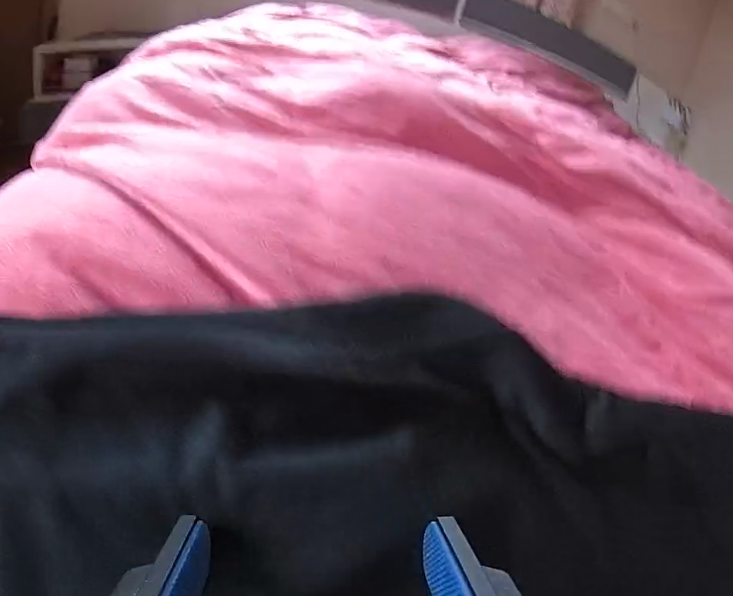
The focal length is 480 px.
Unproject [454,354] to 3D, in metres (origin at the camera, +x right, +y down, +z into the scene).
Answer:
(0.034, 0.021, 0.181)

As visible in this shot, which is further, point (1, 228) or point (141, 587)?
point (1, 228)

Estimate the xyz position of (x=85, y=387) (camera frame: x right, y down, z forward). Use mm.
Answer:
(-82, 23, 120)

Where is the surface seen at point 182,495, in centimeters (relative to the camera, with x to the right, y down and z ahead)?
(-5.0, 5.2, 11.3)

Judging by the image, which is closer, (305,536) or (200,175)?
(305,536)

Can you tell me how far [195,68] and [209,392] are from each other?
413 millimetres

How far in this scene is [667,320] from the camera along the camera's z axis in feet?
1.116

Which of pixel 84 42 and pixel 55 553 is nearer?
pixel 55 553

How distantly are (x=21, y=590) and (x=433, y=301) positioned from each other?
176 millimetres

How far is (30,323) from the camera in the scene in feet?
0.424

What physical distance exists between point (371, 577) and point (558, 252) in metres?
0.298

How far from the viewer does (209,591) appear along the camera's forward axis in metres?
0.099

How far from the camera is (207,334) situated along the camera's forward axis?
145 mm

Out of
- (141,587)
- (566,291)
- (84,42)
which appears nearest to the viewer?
(141,587)

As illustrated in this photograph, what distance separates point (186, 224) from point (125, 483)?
14.4 cm

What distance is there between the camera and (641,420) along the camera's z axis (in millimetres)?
198

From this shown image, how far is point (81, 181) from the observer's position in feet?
0.800

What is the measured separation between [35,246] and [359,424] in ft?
0.590

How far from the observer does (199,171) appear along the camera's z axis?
0.267 m

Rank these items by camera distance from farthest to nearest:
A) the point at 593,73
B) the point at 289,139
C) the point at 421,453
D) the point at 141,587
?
the point at 593,73
the point at 289,139
the point at 421,453
the point at 141,587

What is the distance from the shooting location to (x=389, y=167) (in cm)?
32.7

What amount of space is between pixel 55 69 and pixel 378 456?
1780 mm

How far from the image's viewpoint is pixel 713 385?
0.296 metres
